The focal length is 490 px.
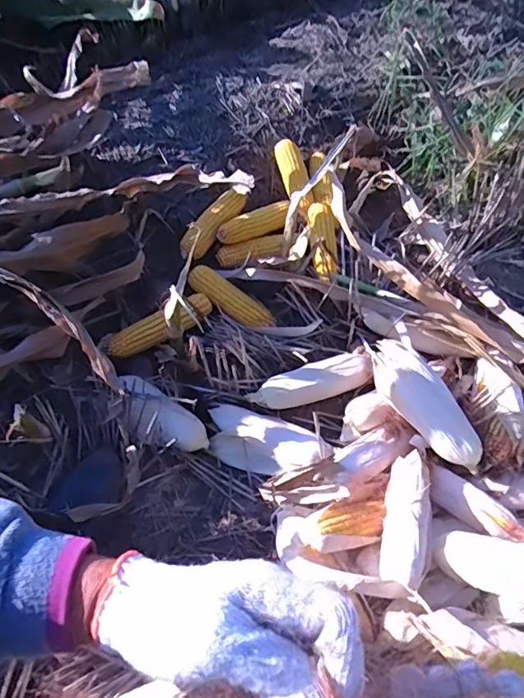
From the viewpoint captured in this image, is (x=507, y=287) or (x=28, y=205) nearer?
(x=28, y=205)

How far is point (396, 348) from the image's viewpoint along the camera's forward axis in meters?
0.791

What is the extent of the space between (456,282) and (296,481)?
1.637ft

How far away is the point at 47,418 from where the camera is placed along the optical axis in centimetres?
74.8

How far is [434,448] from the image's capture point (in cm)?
74.3

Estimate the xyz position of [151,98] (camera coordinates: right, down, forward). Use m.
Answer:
(-0.256, -0.582, 1.135)

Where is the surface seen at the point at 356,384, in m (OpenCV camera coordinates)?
(0.160, 0.060, 0.823)

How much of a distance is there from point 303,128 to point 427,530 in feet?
2.841

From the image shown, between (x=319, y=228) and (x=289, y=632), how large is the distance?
843 millimetres

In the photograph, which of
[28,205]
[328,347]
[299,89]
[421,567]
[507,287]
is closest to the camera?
[421,567]

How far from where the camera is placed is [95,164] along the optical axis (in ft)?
3.318

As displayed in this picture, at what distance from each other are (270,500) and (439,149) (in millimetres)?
826

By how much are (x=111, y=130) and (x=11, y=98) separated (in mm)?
213

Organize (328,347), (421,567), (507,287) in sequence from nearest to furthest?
(421,567)
(328,347)
(507,287)

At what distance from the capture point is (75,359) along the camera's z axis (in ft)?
2.826

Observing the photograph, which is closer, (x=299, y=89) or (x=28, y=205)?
(x=28, y=205)

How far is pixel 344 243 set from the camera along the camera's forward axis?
938mm

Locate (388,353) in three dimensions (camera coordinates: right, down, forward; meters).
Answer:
(0.202, 0.007, 0.779)

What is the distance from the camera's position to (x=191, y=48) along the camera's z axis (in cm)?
119.2

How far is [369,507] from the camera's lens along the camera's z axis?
724 mm

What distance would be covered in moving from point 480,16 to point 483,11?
2.7cm

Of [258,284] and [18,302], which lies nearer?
[18,302]

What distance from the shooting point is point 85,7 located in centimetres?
107.2
